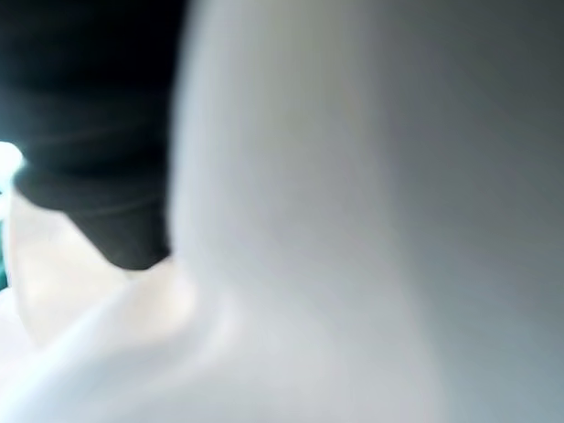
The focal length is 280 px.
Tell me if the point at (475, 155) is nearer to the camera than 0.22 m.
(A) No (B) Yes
(B) Yes

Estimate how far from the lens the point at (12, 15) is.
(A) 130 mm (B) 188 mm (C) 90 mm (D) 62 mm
(D) 62 mm

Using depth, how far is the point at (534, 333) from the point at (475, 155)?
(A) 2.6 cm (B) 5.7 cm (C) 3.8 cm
(B) 5.7 cm

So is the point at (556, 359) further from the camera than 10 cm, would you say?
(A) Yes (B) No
(B) No

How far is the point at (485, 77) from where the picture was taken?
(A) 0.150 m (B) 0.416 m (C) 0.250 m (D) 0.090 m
(D) 0.090 m

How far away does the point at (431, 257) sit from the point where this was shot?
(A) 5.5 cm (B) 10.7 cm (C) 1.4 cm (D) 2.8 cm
(B) 10.7 cm

